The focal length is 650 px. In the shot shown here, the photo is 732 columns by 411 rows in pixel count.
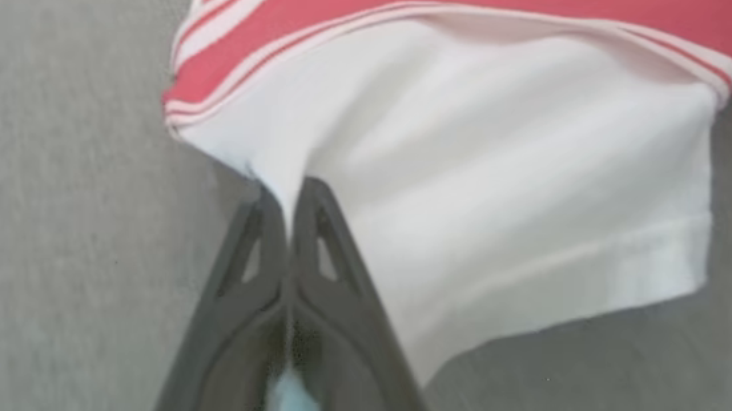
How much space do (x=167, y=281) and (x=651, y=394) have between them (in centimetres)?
12.9

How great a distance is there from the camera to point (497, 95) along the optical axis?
15.6 centimetres

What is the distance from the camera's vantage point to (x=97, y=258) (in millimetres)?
183

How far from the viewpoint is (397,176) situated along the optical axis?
14.2 centimetres

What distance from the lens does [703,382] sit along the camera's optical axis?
17.8 cm

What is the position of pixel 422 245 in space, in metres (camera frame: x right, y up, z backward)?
(0.011, -0.008, -0.135)

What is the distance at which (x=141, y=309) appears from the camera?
6.90 inches

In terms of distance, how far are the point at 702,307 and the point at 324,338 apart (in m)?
0.148

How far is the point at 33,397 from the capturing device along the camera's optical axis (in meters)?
0.160

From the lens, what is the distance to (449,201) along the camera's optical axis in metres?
0.141

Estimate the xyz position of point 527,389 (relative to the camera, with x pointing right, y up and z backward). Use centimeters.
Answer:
(4.0, -4.5, -17.2)

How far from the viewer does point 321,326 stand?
0.257 feet

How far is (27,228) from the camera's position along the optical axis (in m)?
0.188

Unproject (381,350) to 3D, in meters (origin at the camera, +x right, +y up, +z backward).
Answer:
(0.001, -0.016, -0.076)

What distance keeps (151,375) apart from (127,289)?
27 millimetres

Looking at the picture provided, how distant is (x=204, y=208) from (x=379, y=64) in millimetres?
76

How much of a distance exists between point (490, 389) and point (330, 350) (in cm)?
10.5
